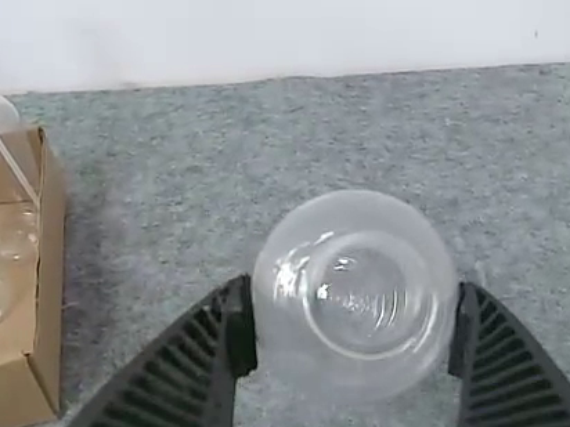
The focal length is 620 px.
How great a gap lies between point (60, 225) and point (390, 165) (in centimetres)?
20.5

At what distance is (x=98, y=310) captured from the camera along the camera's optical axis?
13.54 inches

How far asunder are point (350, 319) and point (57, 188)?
288mm

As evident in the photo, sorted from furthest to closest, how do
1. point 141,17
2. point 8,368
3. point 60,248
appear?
point 141,17
point 60,248
point 8,368

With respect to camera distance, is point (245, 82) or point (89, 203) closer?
point (89, 203)

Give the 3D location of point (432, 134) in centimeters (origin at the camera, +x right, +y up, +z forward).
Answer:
(10.5, 5.6, 43.5)

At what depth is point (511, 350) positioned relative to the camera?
103mm

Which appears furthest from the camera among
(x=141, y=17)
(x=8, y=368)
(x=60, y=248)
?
(x=141, y=17)

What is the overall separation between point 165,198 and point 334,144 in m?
0.118

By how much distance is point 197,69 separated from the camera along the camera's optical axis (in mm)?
481

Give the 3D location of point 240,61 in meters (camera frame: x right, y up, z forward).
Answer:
(-0.034, 0.117, 0.479)

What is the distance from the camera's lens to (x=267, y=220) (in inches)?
15.09

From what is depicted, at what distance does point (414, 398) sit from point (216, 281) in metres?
0.124

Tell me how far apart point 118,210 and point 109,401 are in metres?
0.310

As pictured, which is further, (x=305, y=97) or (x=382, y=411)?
(x=305, y=97)

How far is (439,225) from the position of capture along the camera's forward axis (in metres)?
0.373

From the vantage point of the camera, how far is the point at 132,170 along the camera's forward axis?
41.8cm

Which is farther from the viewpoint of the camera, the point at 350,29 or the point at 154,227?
the point at 350,29

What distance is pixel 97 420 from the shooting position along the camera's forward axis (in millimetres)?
91

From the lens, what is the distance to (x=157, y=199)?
1.311ft

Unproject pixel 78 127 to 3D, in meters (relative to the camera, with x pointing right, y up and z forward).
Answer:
(-0.143, 0.060, 0.452)

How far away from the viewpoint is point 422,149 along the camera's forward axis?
1.388ft

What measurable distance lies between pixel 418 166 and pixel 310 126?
0.278ft
